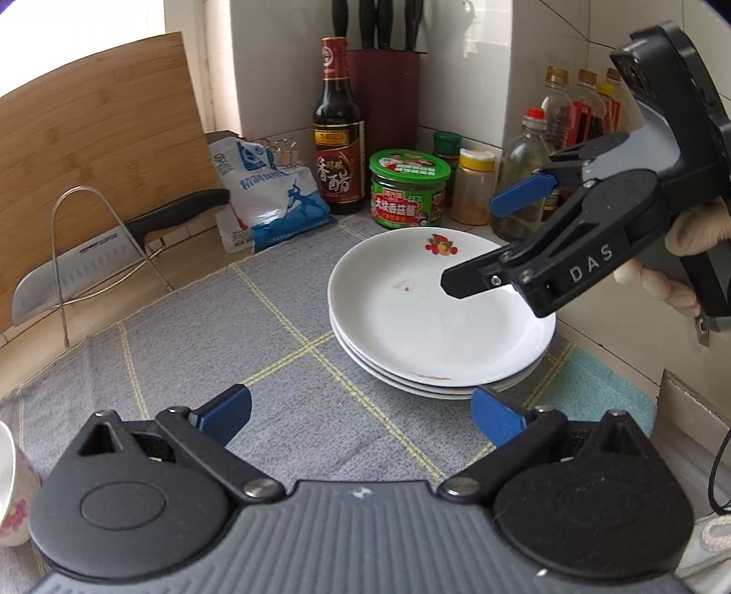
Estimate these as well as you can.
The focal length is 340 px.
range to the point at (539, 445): 7.4 centimeters
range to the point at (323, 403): 23.7 centimeters
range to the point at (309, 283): 34.2 centimeters
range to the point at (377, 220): 43.0 centimeters
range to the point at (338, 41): 31.8 centimeters
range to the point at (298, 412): 23.0 centimeters
